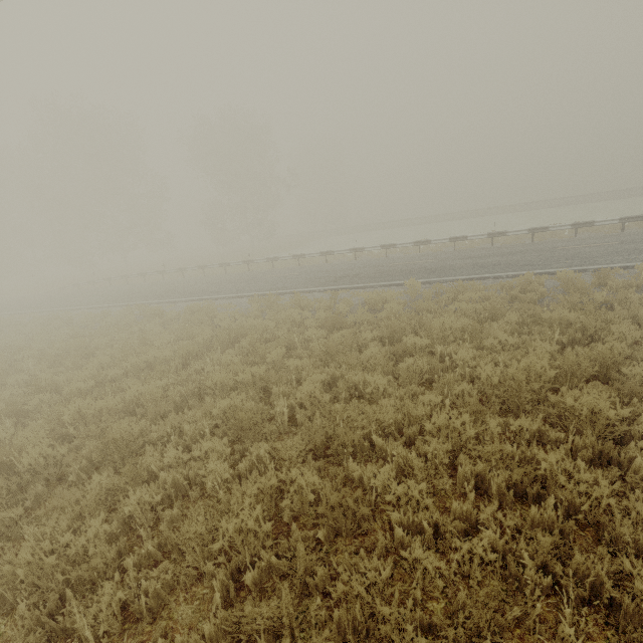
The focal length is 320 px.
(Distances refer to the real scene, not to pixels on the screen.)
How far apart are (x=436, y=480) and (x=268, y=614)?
2233 millimetres

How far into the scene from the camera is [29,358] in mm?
10234

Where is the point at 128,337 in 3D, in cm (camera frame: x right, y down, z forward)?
(-708, 57, 1177)

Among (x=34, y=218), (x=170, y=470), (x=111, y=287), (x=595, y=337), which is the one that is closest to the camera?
(x=170, y=470)

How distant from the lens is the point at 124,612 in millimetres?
3223

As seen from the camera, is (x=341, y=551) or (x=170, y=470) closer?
(x=341, y=551)

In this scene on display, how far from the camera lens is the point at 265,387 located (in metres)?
7.22

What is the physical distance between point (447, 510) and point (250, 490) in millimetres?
2300

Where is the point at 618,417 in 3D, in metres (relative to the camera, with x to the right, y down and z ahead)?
(3.58, 1.16, 3.87)

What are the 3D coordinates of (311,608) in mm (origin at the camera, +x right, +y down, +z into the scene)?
(-78, 2330, 2611)

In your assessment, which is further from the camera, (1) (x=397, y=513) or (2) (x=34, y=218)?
(2) (x=34, y=218)

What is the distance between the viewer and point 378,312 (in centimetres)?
1053

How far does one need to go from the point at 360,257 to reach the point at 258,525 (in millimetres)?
20729

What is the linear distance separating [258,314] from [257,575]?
29.6ft

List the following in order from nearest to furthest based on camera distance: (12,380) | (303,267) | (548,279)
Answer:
(12,380) < (548,279) < (303,267)

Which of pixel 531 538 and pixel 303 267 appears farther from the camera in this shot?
pixel 303 267

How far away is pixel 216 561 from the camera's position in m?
3.24

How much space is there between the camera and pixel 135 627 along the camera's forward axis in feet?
10.1

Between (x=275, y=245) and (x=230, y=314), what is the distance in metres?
31.8

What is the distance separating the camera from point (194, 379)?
7.68 meters

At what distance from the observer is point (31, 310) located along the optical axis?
2088 centimetres

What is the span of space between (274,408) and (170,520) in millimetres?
2254
